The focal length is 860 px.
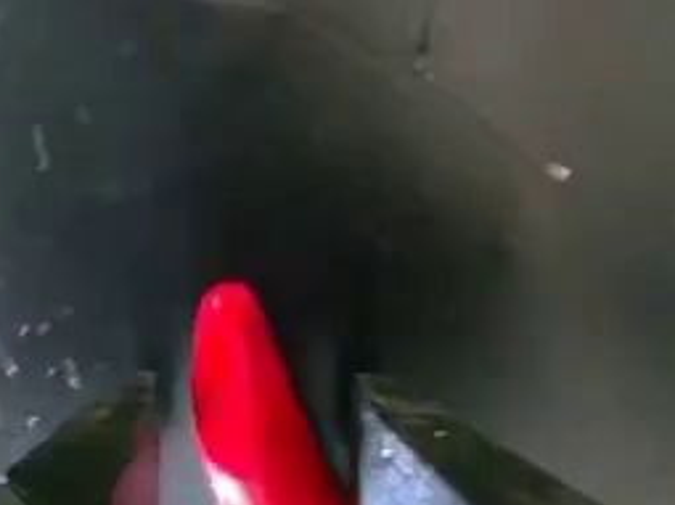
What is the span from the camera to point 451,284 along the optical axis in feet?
0.34

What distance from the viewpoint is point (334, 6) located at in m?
0.09

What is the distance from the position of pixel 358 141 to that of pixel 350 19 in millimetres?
13

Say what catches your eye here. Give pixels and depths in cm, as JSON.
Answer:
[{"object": "slim red chilli", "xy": [271, 493], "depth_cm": 9.6}]

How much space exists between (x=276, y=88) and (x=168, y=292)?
0.03 meters

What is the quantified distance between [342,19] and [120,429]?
0.05 m

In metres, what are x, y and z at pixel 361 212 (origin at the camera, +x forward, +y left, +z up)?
(0.099, -0.002, 0.004)

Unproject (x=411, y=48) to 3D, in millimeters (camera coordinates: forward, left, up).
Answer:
(95, -7, 22)

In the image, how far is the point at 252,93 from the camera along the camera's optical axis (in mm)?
95

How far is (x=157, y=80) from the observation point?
3.71 inches

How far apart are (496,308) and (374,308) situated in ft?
0.05

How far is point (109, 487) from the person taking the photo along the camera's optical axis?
0.07 meters

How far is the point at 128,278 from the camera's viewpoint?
0.325 ft

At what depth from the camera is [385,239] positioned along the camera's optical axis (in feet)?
0.33

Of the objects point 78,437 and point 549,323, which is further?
point 549,323

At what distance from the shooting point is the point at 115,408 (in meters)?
0.09

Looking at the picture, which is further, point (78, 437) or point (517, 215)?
point (517, 215)
